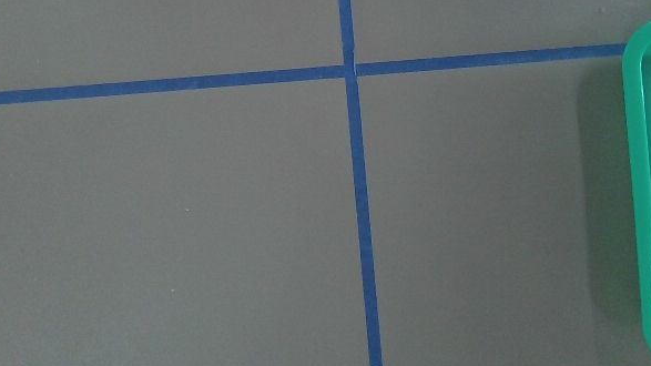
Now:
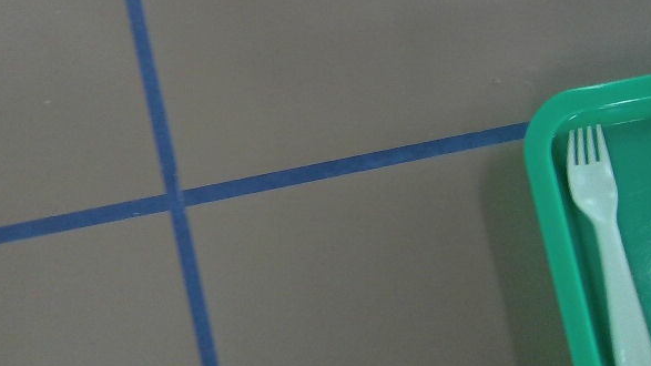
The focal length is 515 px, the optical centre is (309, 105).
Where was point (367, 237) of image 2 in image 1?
[490, 115]
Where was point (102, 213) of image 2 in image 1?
[295, 73]
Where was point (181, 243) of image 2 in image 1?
[352, 102]
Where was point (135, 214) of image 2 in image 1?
[320, 77]
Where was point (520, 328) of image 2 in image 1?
[594, 194]
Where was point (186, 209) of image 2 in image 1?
[357, 78]
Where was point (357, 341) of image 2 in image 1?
[474, 188]
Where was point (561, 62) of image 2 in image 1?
out of view
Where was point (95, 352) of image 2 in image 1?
[281, 173]
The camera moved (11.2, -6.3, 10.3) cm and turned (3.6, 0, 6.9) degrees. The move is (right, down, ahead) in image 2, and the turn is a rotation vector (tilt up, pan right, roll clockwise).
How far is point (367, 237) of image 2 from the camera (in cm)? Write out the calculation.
In image 1: (490, 115)
Lens distortion: small
Without the rotation = (490, 115) rotated by (-3.6, 0, -6.9) degrees = (492, 125)
Shift in x = 492 − 367 = 125 px
Pixels from centre = 492 − 309 = 183 px
Depth = (focal length × move right − pixels from centre × move ahead) ÷ shift = (515 × 11.2 − 183 × 10.3) ÷ 125 = (5768 − 1884.9) ÷ 125 = 3883.1 ÷ 125 = 31.1 cm
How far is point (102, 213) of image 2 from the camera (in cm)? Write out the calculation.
In image 1: (295, 73)
Lens distortion: small
Without the rotation = (295, 73) rotated by (-3.6, 0, -6.9) degrees = (293, 107)
Shift in x = 293 − 102 = 191 px
Pixels from centre = 293 − 309 = -16 px
Depth = (focal length × move right − pixels from centre × move ahead) ÷ shift = (515 × 11.2 − (-16) × 10.3) ÷ 191 = (5768 − (-164.8)) ÷ 191 = 5932.8 ÷ 191 = 31.1 cm
